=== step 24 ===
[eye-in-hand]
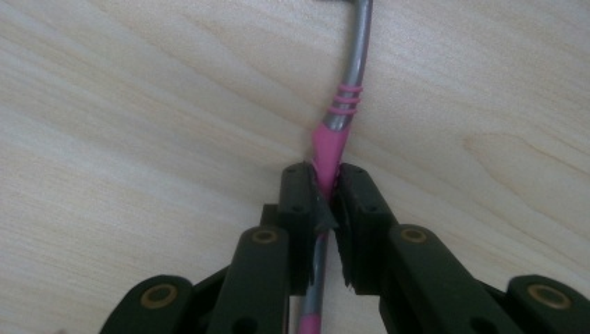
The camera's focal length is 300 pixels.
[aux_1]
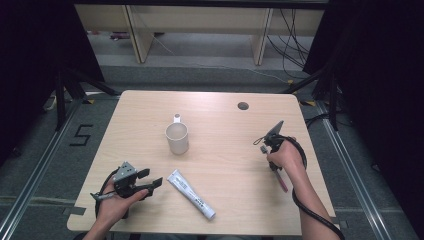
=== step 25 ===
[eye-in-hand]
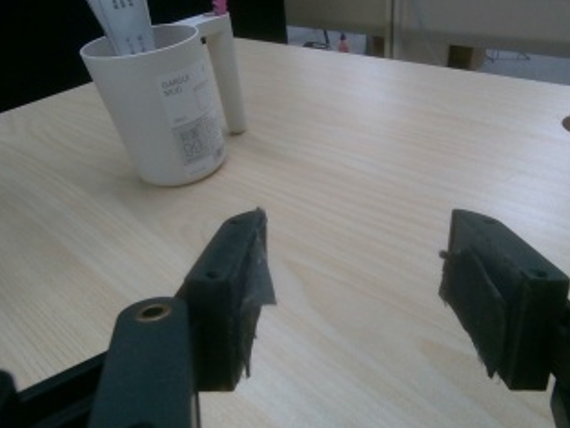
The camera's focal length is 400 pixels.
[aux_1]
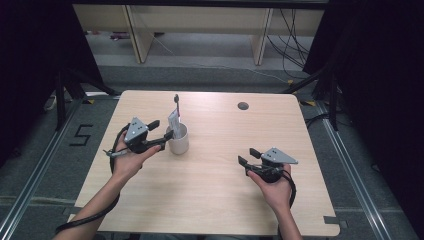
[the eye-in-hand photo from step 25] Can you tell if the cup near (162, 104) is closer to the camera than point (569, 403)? No
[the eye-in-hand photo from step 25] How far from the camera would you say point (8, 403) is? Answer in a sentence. Looking through the camera, point (8, 403) is about 5.5 centimetres away.
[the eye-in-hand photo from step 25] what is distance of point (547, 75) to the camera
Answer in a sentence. The range from the camera to point (547, 75) is 192.0 centimetres.
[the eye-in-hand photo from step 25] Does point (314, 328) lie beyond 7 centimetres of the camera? Yes
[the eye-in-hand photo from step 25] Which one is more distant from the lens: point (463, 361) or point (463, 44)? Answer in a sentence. In terms of distance to the camera, between point (463, 361) and point (463, 44) the larger belongs to point (463, 44).
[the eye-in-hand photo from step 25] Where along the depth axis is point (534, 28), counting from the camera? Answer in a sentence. The distance from the camera to point (534, 28) is 128.5 centimetres.
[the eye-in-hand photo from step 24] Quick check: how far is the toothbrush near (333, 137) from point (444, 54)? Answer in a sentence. Between the toothbrush near (333, 137) and point (444, 54), the distance is 4.6 centimetres.
